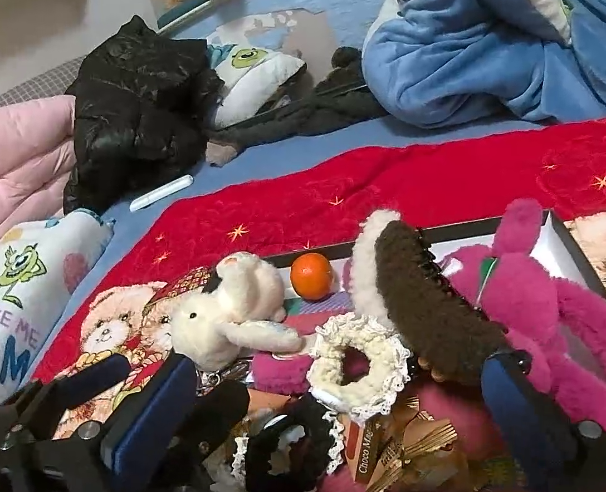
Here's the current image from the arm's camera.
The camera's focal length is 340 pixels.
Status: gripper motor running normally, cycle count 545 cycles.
What is the direct line distance between pixel <380, 46> and the pink plush rabbit at <551, 325>? Reply in plain English.
Straight-line distance, pixel <380, 46> to the pink plush rabbit at <551, 325>: 22.6 inches.
How far does pixel <384, 353> lie from the point of view of this shot? Tell me briefly.
Along the camera's viewing axis, pixel <384, 353> is 5.8 inches out.
Depth check: is pixel <501, 314> in front of pixel <185, 186> from the camera's point of view?
Yes
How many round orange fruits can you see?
Just one.
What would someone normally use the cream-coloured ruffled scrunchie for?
Tying up hair.
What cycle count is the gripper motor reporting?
The gripper motor is reporting 545 cycles.
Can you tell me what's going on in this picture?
A gripper is reaching over a shallow box of plush toys, scrunchies, wrapped snacks and an orange fruit, set on a red blanket on a bed with pillows, a puffy black jacket and a blue blanket behind.
I need to know which is nearer the camera, the pink plush rabbit at <551, 325> or pixel <122, 254>. Answer in a sentence.
Of the pink plush rabbit at <551, 325> and pixel <122, 254>, the shallower in depth is the pink plush rabbit at <551, 325>.
